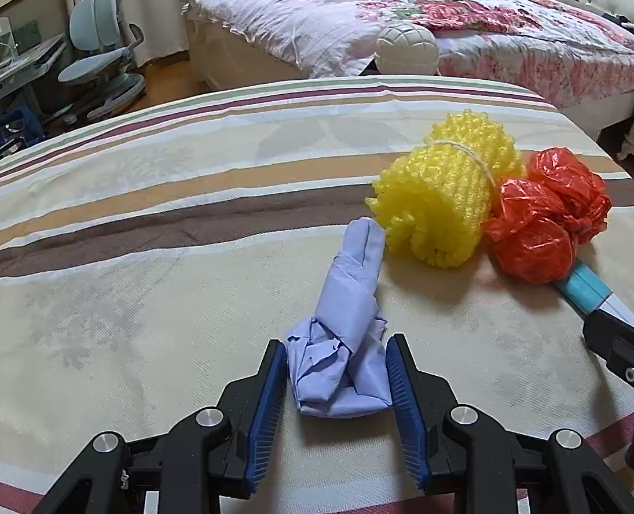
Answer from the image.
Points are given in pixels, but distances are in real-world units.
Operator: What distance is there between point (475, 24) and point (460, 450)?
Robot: 68.7cm
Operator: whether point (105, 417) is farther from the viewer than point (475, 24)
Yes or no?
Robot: No
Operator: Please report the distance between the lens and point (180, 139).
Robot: 23.9cm
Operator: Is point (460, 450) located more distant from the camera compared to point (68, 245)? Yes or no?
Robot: No
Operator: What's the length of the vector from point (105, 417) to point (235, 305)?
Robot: 7.3cm
